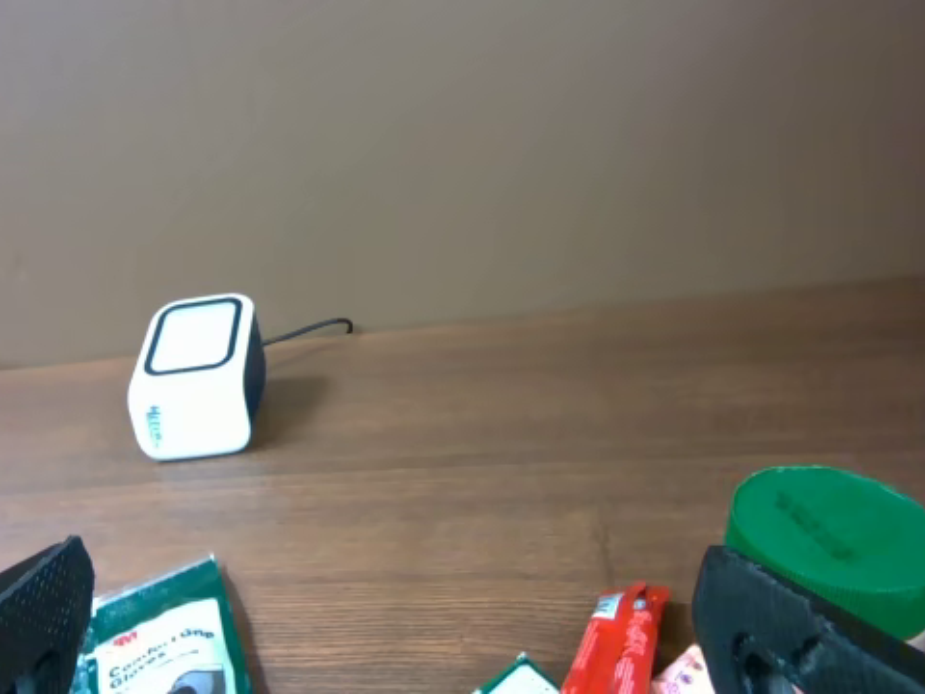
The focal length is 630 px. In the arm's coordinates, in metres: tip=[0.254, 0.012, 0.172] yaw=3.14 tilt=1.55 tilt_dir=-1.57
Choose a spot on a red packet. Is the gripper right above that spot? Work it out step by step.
Red packet: at (619, 662)
Going straight down, the gripper lands: below the picture
Offset right in the picture ≈ 0.069 m
Offset up in the picture ≈ 0.098 m
Picture right, in the arm's axes = (cos(yaw), sin(yaw)) = (cos(3.14), sin(3.14)) = (-1.000, 0.002)
Picture up, in the arm's axes = (-sin(yaw), cos(yaw)) = (-0.002, -1.000)
Move = offset right × picture right + offset up × picture up = 0.069 × (-1.000, 0.002) + 0.098 × (-0.002, -1.000) = (-0.069, -0.098) m
Target = tip + move = (0.254, 0.012) + (-0.069, -0.098) = (0.185, -0.086) m
Distance to move = √((-0.069)² + (-0.098)²) = 0.120 m
Lined up (within 0.02 m)? 0.120 ≥ 0.02, so no
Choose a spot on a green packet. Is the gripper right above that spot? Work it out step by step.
Green packet: at (160, 644)
Going straight down, the gripper lands: below the picture
Offset right in the picture ≈ -0.133 m
Offset up in the picture ≈ 0.131 m
Picture right, in the arm's axes = (cos(yaw), sin(yaw)) = (cos(3.14), sin(3.14)) = (-1.000, 0.002)
Picture up, in the arm's axes = (-sin(yaw), cos(yaw)) = (-0.002, -1.000)
Move = offset right × picture right + offset up × picture up = -0.133 × (-1.000, 0.002) + 0.131 × (-0.002, -1.000) = (0.133, -0.131) m
Target = tip + move = (0.254, 0.012) + (0.133, -0.131) = (0.387, -0.119) m
Distance to move = √(0.133² + (-0.131)²) = 0.187 m
Lined up (within 0.02 m)? 0.187 ≥ 0.02, so no
